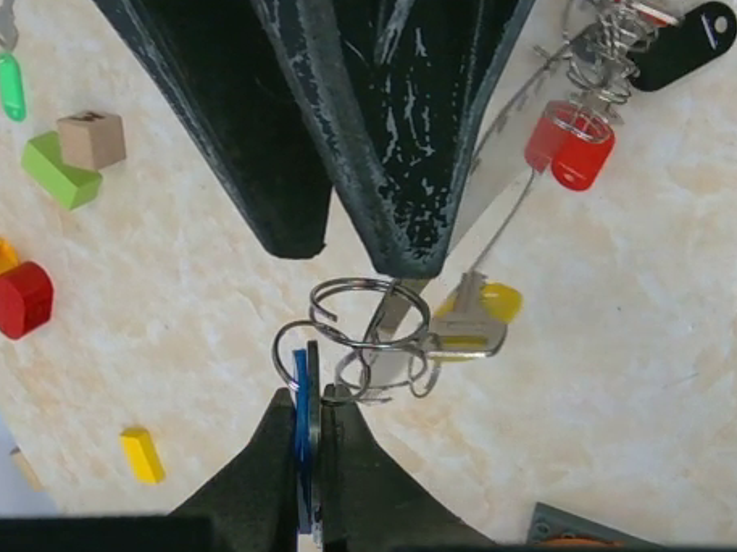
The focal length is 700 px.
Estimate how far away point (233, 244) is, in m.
0.461
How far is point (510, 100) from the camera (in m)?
0.332
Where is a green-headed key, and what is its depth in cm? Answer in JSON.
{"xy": [8, 78], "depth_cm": 48.8}
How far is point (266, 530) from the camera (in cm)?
7.5
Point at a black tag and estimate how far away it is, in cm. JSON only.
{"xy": [686, 34], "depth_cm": 28.4}
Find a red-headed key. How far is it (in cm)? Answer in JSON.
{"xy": [571, 147], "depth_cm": 32.5}
